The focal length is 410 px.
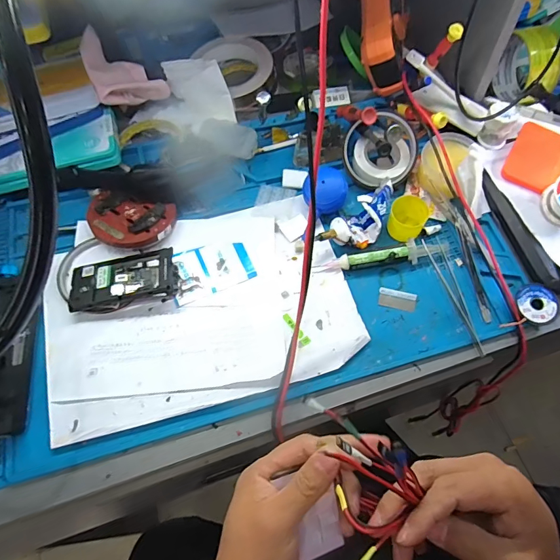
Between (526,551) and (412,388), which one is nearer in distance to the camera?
(526,551)

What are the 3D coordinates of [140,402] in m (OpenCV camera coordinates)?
(-0.124, 0.111, 0.382)

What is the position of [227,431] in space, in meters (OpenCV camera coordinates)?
(-0.046, 0.138, 0.375)

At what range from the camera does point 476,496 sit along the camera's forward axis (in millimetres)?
234

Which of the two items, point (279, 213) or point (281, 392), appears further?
point (279, 213)

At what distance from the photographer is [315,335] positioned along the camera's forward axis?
41.0 centimetres

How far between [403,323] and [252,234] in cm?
18.9

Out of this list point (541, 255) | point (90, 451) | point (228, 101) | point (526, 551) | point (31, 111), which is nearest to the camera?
point (526, 551)

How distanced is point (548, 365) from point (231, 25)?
1251 millimetres

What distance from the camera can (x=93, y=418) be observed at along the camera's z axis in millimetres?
378

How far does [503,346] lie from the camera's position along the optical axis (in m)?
0.405

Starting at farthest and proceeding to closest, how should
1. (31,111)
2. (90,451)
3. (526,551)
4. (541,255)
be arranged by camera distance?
(541,255), (90,451), (31,111), (526,551)

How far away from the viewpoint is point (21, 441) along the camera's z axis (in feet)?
1.219

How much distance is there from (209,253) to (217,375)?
0.444ft

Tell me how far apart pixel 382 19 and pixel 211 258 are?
338mm

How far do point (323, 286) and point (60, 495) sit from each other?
29.4 cm

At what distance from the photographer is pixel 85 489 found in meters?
0.354

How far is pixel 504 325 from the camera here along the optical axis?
15.70 inches

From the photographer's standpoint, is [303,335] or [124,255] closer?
[303,335]

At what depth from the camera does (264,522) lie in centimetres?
24.6

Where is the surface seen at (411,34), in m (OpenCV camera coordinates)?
(0.188, -0.346, 0.584)

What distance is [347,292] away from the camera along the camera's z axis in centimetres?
42.7

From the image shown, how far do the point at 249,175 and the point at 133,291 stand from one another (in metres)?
0.190
